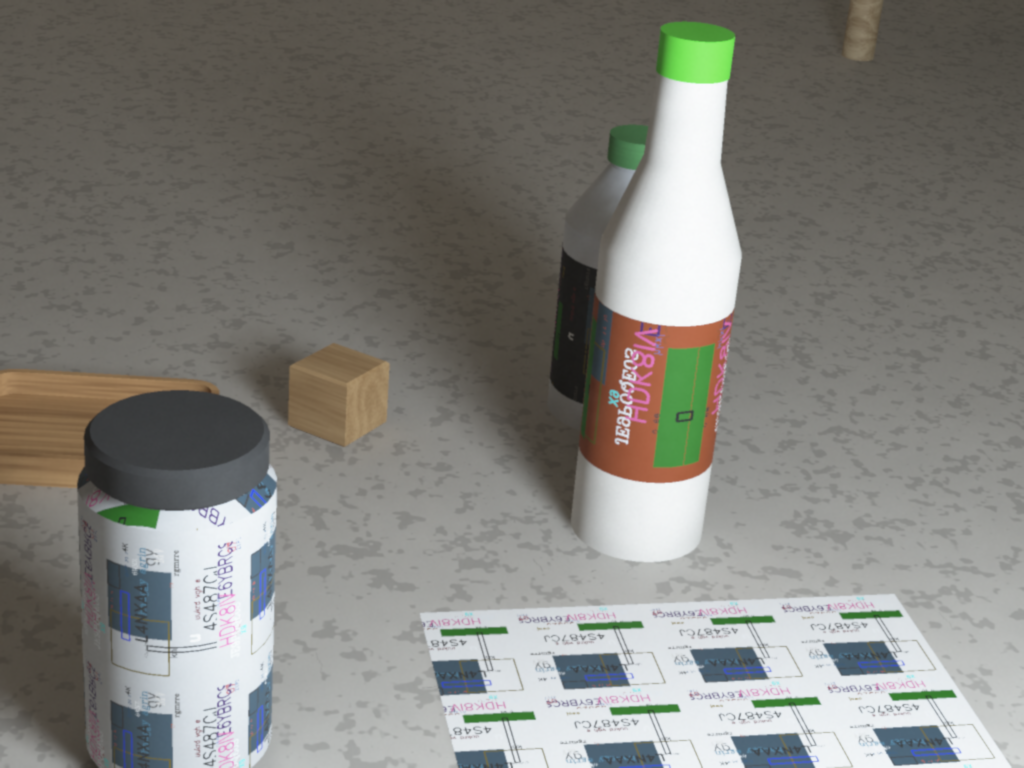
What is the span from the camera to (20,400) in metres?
0.882

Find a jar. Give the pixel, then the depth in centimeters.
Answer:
[177,582], 58.8 centimeters

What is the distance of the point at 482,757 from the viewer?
2.183 feet

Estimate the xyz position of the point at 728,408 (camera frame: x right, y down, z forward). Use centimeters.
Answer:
(11.3, 1.3, 94.1)

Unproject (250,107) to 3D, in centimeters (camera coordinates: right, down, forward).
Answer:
(-19.3, -20.4, 132.8)

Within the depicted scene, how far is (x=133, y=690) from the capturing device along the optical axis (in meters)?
0.609

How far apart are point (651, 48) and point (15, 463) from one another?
884 millimetres

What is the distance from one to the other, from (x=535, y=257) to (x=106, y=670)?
54.8 centimetres

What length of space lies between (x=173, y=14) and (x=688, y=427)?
2.989 ft

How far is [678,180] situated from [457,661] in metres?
0.214

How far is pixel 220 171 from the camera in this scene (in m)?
1.201

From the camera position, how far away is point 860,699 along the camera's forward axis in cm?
71.7

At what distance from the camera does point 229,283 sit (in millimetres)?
1037

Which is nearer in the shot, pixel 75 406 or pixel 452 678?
pixel 452 678

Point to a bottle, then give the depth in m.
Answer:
(662, 318), 0.746 m

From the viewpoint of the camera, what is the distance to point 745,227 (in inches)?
46.57

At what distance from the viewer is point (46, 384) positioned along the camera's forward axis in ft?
2.910

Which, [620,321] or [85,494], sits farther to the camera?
[620,321]
